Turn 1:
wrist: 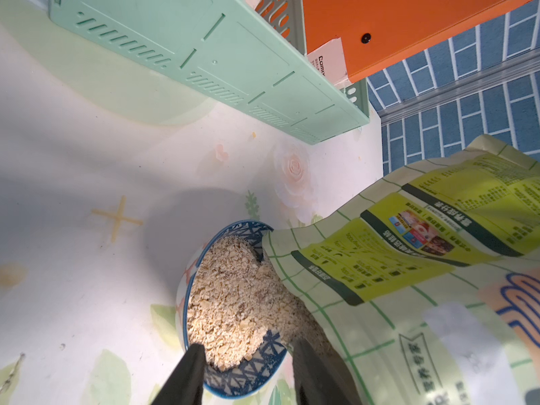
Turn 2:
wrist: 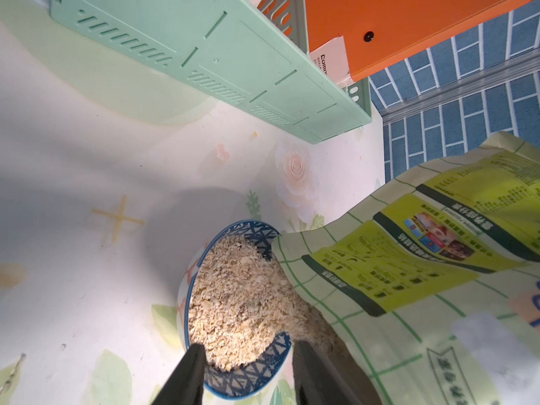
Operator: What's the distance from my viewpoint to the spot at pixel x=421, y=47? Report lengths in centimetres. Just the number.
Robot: 22.2
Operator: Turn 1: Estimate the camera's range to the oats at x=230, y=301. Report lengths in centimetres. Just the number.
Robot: 18.5
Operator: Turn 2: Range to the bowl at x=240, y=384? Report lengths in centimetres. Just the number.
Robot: 15.9
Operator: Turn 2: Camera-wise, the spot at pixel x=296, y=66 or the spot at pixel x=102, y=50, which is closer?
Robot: spot at pixel x=102, y=50
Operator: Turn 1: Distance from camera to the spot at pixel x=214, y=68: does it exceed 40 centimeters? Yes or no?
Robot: No
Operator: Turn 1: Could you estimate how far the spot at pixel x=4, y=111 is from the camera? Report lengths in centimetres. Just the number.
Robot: 11.7
